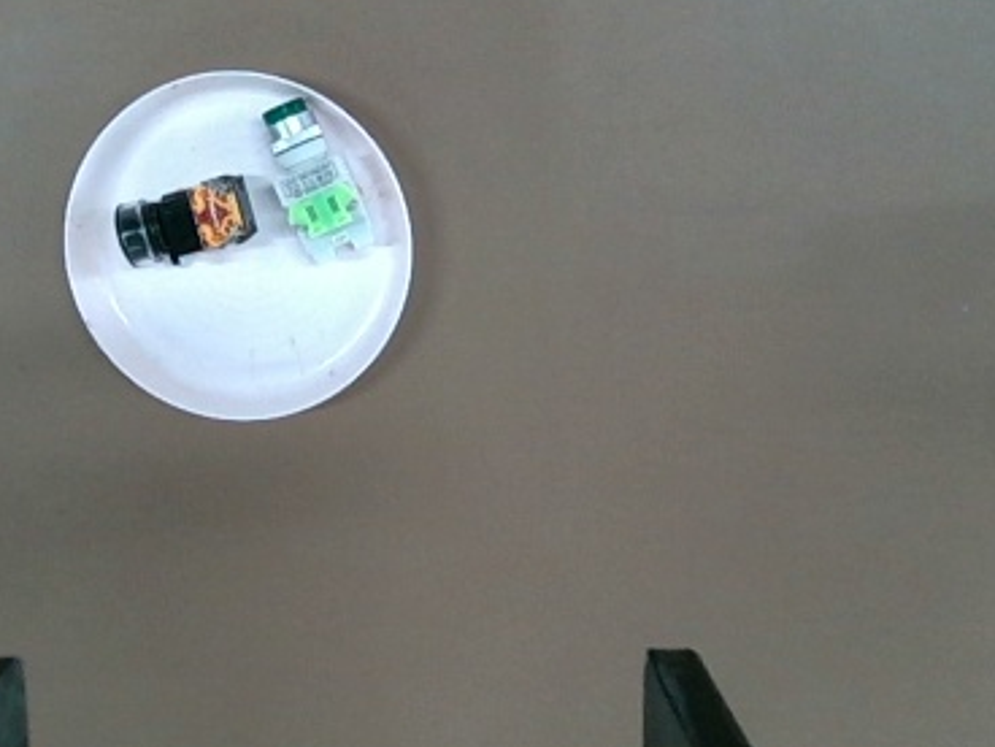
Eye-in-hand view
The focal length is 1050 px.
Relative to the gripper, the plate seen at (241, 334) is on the left.
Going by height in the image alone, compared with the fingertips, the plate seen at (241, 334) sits higher.
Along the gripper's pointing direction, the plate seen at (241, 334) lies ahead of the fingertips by 41 centimeters.
